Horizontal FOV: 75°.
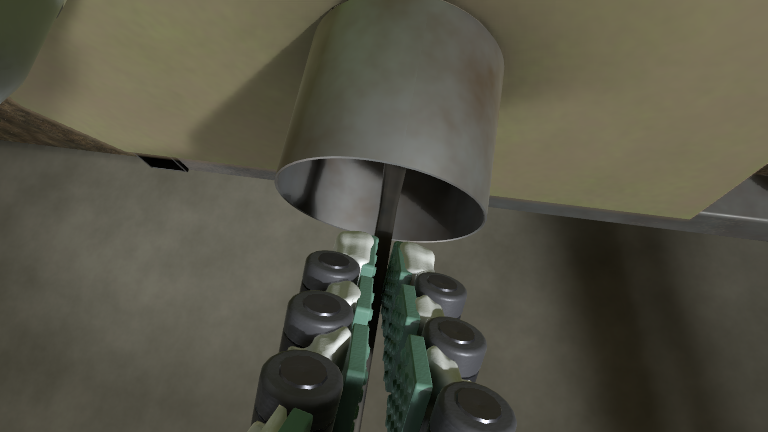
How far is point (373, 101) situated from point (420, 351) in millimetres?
101

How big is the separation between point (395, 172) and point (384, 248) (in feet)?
0.103

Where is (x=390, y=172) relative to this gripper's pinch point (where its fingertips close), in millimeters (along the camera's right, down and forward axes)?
(4, -39, 37)

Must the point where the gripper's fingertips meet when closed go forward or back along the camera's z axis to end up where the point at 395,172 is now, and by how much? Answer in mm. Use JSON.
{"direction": "forward", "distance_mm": 38}

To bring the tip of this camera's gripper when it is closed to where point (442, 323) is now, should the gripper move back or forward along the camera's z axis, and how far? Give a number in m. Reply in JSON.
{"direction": "back", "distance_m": 0.033}

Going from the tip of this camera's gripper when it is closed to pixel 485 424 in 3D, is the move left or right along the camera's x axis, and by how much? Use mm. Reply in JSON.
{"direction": "right", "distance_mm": 19}

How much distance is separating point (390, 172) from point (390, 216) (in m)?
0.019

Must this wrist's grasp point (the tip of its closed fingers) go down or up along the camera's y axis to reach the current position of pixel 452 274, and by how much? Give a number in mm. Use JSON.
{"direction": "down", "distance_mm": 237}

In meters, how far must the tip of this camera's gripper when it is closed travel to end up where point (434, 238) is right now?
0.099

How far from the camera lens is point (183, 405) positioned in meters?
2.137

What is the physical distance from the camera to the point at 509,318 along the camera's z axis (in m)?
2.120

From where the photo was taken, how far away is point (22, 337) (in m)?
2.326

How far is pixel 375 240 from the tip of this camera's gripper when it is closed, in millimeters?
18

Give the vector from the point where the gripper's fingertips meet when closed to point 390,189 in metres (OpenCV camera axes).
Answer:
(0.004, -0.033, 0.034)

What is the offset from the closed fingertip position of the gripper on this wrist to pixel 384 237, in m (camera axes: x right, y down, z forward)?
(0.002, -0.016, 0.025)

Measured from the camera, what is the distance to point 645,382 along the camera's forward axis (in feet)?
6.484

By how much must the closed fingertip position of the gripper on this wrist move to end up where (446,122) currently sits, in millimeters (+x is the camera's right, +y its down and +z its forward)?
(24, -57, 32)

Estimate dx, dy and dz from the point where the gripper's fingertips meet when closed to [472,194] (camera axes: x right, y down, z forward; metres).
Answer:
(0.034, -0.031, 0.035)

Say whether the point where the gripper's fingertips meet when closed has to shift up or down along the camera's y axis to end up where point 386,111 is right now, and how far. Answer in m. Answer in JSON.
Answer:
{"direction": "up", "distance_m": 0.060}

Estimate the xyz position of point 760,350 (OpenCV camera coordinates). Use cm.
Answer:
(149.3, 53.3, 197.3)
